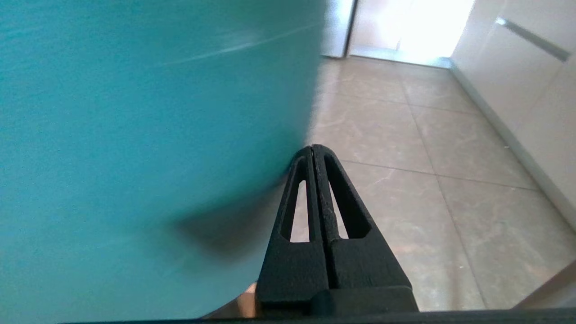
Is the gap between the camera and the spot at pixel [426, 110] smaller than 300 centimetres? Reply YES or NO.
YES.
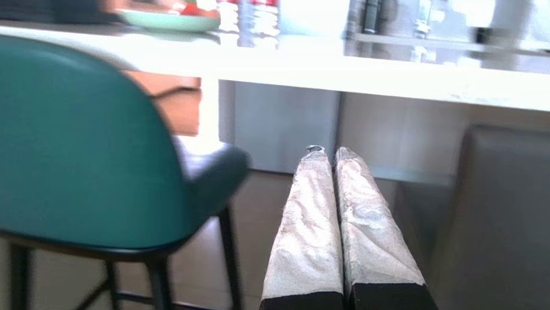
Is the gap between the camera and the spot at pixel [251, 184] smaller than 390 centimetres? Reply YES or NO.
YES.
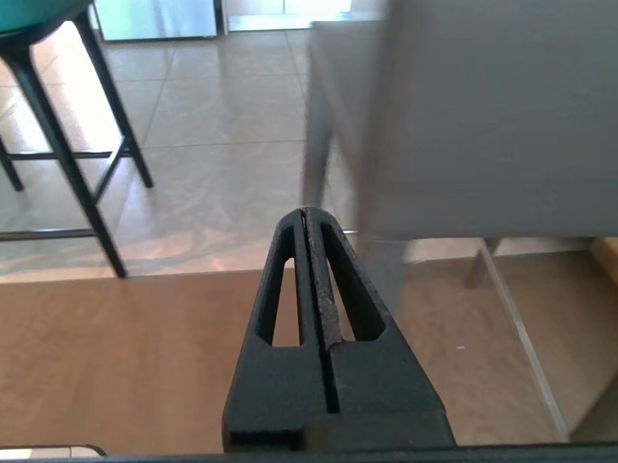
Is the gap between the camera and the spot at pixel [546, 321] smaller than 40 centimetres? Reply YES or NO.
NO.
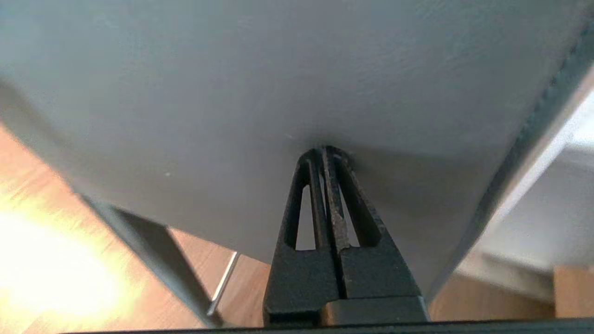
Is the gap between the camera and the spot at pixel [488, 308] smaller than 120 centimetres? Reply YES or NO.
YES.
